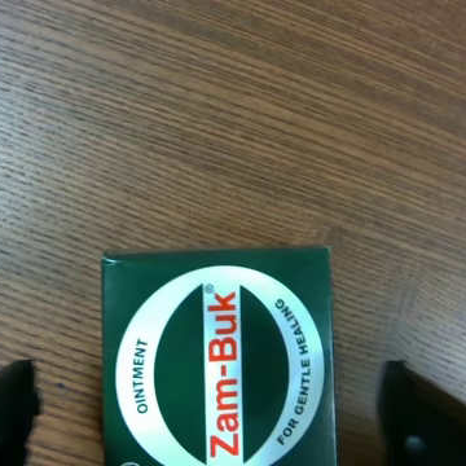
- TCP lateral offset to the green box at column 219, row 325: 3 mm to the right
